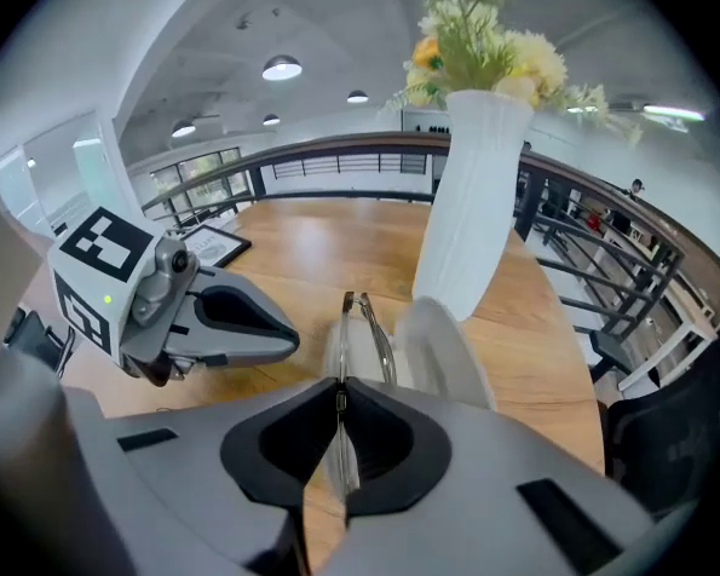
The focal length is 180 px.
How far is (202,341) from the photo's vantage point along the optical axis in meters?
0.102

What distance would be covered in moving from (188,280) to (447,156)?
0.780 m

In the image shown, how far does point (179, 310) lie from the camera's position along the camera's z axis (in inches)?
4.02

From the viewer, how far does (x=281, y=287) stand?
11.33 inches

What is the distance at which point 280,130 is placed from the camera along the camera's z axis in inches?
191.54

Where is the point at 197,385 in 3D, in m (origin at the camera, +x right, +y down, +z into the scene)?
(-0.197, 0.122, 0.162)

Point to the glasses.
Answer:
(380, 343)

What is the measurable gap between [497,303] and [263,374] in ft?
1.113

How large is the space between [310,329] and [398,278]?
0.160 m

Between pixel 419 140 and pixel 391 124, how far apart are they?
19.484 feet

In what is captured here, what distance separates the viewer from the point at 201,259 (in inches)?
13.00

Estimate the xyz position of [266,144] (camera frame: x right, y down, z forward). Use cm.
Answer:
(-339.8, -538.1, 527.3)

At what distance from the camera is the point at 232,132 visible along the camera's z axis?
3169mm

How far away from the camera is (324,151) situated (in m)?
0.644

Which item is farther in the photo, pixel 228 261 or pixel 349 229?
pixel 349 229

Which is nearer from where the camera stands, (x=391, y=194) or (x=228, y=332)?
(x=228, y=332)

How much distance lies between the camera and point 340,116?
440.9 cm
